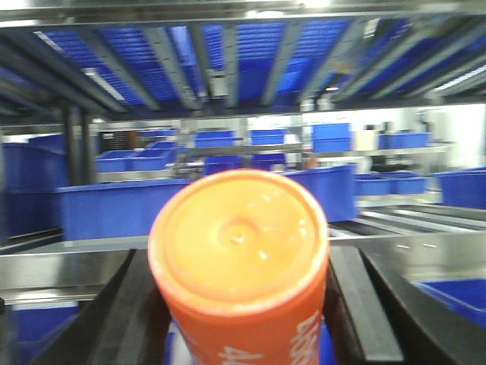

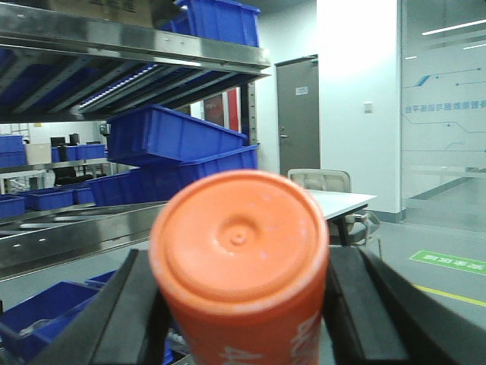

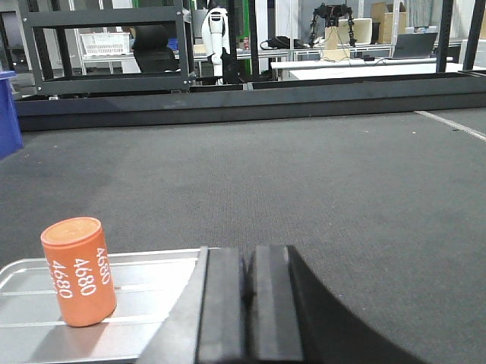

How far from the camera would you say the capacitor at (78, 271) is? 11.7 inches
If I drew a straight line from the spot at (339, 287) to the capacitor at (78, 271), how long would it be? 8.8 inches
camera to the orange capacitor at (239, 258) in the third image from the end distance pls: 3.5 inches
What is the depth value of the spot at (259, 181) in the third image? 23.7 inches
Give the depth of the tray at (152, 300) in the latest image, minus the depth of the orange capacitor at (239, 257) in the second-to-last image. 10.1 inches
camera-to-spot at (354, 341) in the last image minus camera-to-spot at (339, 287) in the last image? -10.9 inches
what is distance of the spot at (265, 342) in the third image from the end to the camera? 3.4 inches
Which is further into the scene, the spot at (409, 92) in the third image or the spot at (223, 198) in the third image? The spot at (409, 92) in the third image
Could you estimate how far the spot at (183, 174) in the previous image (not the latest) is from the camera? 41.2 inches
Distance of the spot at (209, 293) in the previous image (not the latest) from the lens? 3.2 inches
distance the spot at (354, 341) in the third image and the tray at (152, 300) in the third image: 11.9 inches
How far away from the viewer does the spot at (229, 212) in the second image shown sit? 3.7 inches
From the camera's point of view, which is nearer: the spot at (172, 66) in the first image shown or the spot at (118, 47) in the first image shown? The spot at (118, 47) in the first image shown
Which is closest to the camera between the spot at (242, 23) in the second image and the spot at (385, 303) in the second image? The spot at (385, 303) in the second image
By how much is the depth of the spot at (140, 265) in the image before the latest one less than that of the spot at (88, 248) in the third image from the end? 31.5 inches
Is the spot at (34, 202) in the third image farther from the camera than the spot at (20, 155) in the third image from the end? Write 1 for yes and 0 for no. 0
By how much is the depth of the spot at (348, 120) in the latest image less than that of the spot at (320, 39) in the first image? 6.6 inches
